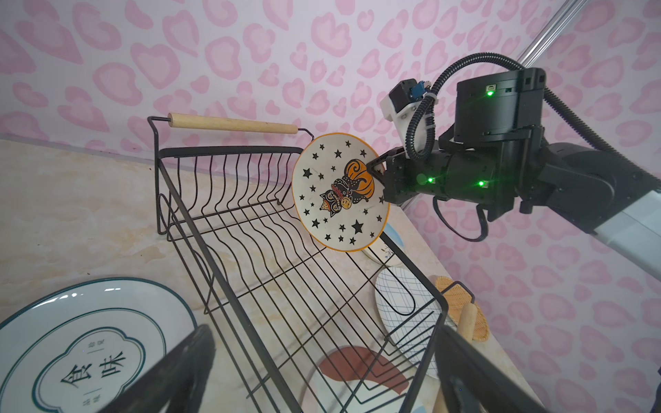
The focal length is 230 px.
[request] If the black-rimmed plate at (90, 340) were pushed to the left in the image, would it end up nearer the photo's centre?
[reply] No
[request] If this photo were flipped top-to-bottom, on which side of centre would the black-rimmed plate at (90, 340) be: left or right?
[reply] Left
